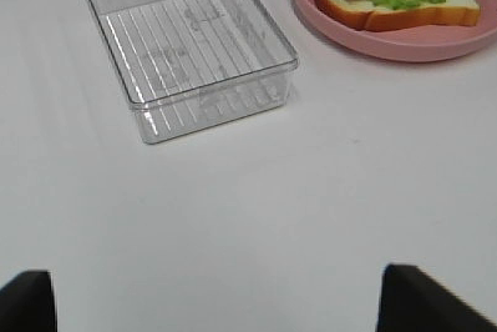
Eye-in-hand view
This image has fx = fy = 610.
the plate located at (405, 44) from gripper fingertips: 428 mm
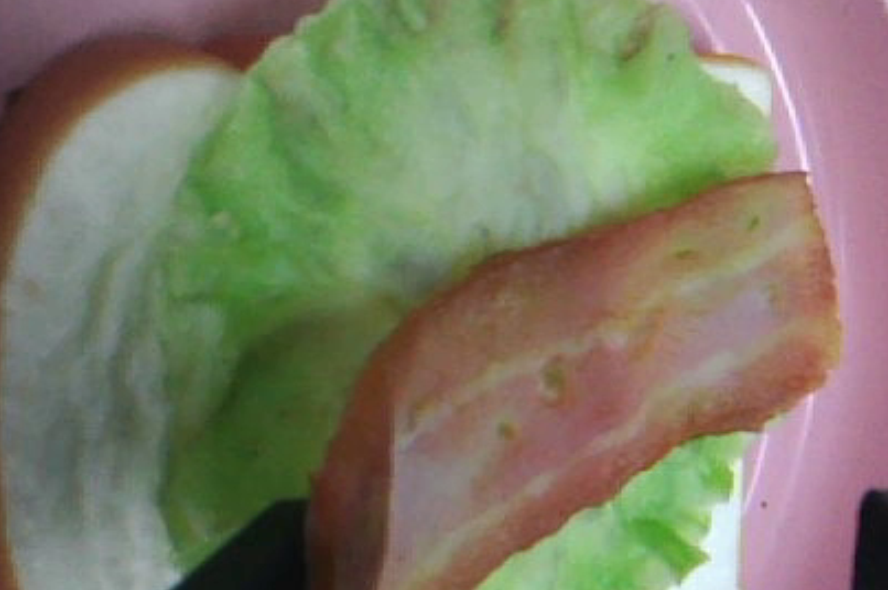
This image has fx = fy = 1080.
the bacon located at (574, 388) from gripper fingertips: 46 mm
